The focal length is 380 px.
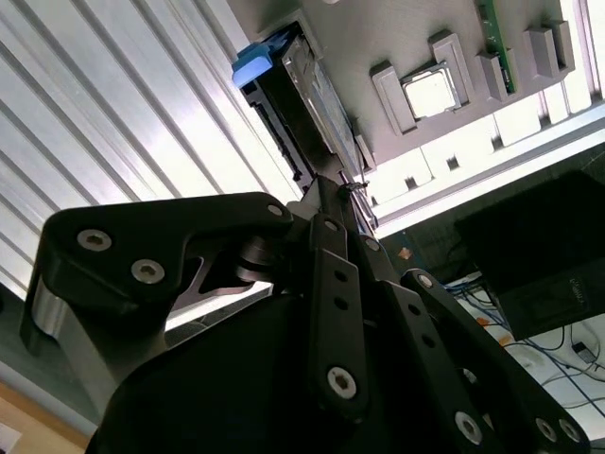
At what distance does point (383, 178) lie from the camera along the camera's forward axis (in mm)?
342

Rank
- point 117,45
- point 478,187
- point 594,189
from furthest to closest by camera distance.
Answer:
point 594,189, point 478,187, point 117,45

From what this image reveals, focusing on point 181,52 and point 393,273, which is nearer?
point 393,273

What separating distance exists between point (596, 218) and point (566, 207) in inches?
3.74

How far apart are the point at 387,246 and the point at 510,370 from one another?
4.279ft

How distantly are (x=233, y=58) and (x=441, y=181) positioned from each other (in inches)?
8.23

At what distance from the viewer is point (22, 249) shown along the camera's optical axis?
15.65 inches

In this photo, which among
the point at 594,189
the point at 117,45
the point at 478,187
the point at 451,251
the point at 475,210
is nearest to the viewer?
the point at 117,45

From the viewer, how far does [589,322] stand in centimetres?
133.8

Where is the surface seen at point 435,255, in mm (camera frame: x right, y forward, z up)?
(494, 1377, -114)

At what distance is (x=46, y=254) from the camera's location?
2.76 inches

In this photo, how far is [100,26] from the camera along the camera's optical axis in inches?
11.18

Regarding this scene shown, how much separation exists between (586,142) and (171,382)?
0.380 meters

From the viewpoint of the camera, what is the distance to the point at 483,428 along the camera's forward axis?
0.066 meters

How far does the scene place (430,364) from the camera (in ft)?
0.246

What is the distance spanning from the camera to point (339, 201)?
5.76 inches

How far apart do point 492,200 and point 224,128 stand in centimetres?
116.4

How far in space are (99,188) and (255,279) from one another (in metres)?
0.309

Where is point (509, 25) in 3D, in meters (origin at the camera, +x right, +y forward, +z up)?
(0.149, 0.265, 0.143)

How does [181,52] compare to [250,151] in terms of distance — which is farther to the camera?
[250,151]

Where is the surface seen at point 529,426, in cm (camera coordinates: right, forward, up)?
(4.6, 7.5, -4.1)

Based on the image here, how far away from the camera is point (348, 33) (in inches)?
10.77

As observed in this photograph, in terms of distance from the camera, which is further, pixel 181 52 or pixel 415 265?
pixel 415 265
